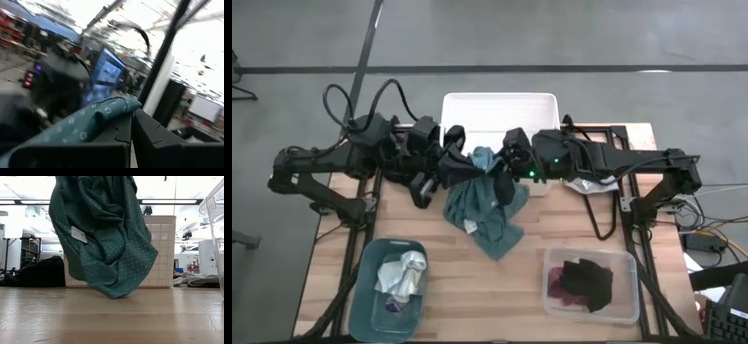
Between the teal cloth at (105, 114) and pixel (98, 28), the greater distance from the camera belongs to pixel (98, 28).
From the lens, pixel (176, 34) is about 0.59m away.
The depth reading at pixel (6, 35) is 4.43m.
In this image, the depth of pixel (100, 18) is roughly 3.40m.
